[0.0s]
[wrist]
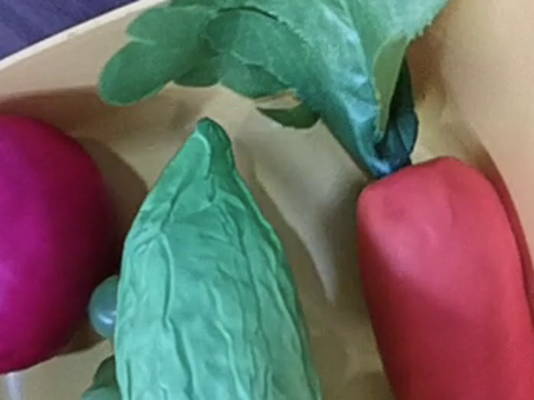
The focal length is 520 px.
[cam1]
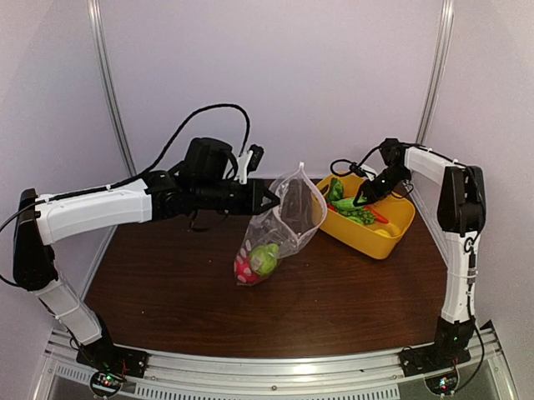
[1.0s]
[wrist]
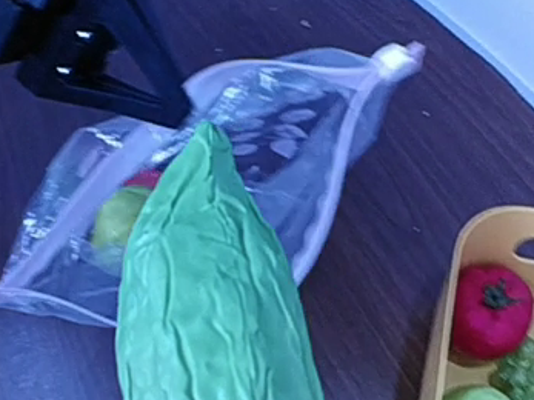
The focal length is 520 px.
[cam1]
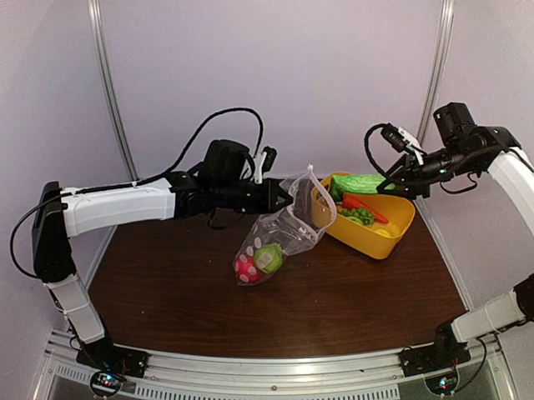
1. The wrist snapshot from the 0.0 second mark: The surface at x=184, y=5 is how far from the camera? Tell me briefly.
Somewhere near 11.9 cm.
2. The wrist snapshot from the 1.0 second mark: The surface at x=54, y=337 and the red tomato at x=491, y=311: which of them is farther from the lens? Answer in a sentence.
The surface at x=54, y=337, it's more distant.
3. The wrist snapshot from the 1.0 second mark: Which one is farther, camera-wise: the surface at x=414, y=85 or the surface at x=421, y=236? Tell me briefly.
Farther: the surface at x=414, y=85
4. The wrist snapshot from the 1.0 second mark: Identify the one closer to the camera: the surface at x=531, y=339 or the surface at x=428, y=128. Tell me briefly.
The surface at x=531, y=339, I think.
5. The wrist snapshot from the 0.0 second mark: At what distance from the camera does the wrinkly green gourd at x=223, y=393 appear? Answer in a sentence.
It's 7.4 cm away.
